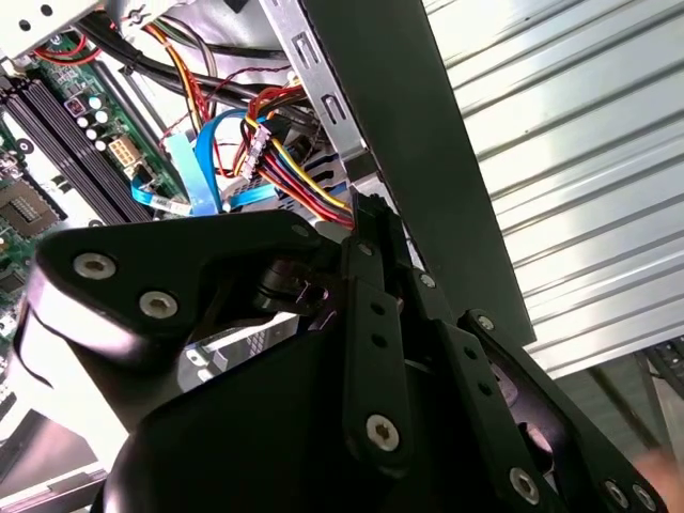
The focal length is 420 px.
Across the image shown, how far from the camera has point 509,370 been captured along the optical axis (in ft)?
0.36

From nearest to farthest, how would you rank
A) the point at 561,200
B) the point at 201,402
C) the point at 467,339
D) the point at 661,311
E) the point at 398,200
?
the point at 201,402, the point at 467,339, the point at 398,200, the point at 561,200, the point at 661,311

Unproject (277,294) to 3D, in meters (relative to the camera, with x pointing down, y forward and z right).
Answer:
(0.011, 0.112, -0.017)

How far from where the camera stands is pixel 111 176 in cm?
31.4

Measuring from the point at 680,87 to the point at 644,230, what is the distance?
0.417ft

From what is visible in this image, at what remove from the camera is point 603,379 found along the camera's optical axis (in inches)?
49.31

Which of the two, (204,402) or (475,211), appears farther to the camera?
(475,211)

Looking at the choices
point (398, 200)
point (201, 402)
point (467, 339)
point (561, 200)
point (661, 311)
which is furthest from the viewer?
point (661, 311)

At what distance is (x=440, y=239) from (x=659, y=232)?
32.8cm

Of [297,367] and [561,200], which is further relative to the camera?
[561,200]

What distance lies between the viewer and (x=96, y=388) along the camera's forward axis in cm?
6.8

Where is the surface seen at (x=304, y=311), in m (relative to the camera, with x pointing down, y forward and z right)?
(0.015, 0.114, -0.010)

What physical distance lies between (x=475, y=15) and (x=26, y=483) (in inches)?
17.51

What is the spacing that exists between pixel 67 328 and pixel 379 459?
54 millimetres

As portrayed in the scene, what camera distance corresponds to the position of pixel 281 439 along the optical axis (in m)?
0.07

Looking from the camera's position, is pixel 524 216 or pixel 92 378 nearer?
pixel 92 378

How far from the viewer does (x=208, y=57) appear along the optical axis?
27.0cm

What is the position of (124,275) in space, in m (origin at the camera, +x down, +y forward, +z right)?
(0.004, 0.074, -0.038)

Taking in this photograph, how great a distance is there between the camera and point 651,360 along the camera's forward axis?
0.61 meters

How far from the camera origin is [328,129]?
0.16 meters

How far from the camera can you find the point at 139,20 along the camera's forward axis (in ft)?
0.76

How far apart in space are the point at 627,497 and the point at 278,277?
87mm

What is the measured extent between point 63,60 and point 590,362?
55.4 cm
